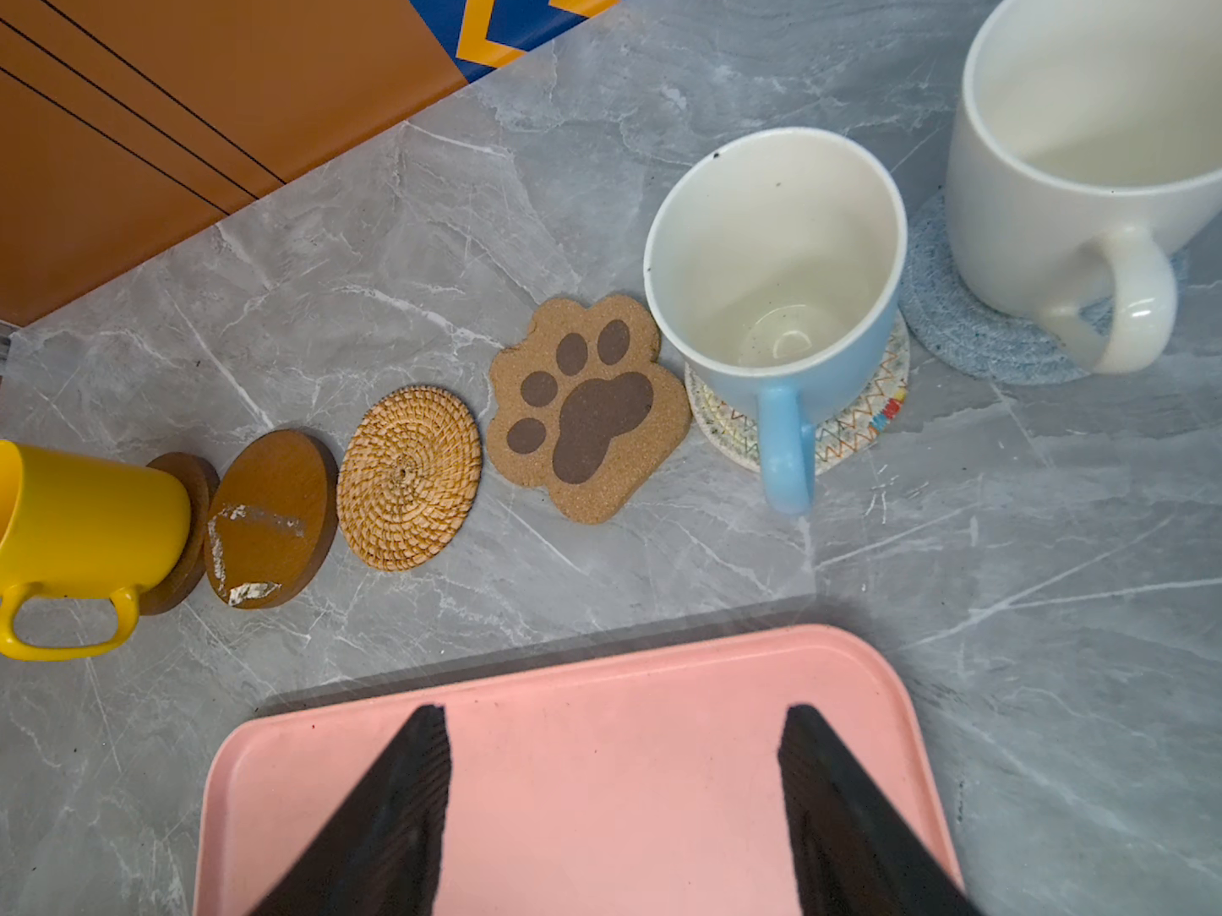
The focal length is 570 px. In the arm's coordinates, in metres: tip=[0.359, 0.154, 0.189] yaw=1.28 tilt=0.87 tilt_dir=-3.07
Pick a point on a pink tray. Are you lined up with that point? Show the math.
Pink tray: at (617, 820)
Going straight down, the gripper lands at: (773, 662)
Offset right in the image ≈ -0.073 m
Offset up in the image ≈ -0.063 m
Image right, in the arm's axes = (cos(yaw), sin(yaw)) = (cos(1.28), sin(1.28)) = (0.287, 0.958)
Image up, in the arm's axes = (-sin(yaw), cos(yaw)) = (-0.958, 0.287)
Move = offset right × image right + offset up × image up = -0.073 × (0.287, 0.958) + (-0.063) × (-0.958, 0.287) = (0.039, -0.088) m
New position = tip + move = (0.359, 0.154) + (0.039, -0.088) = (0.398, 0.066) m
Distance to move = √(0.039² + (-0.088)²) = 0.096 m
Lined up (within 0.02 m)? 0.096 ≥ 0.02, so no
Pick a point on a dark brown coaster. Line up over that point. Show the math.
Dark brown coaster: at (273, 518)
Going straight down, the gripper lands at: (773, 662)
Offset right in the image ≈ -0.308 m
Offset up in the image ≈ 0.075 m
Image right, in the arm's axes = (cos(yaw), sin(yaw)) = (cos(1.28), sin(1.28)) = (0.287, 0.958)
Image up, in the arm's axes = (-sin(yaw), cos(yaw)) = (-0.958, 0.287)
Move = offset right × image right + offset up × image up = -0.308 × (0.287, 0.958) + 0.075 × (-0.958, 0.287) = (-0.160, -0.274) m
New position = tip + move = (0.359, 0.154) + (-0.160, -0.274) = (0.199, -0.120) m
Distance to move = √((-0.160)² + (-0.274)²) = 0.317 m
Already lined up (within 0.02 m)? 0.317 ≥ 0.02, so no
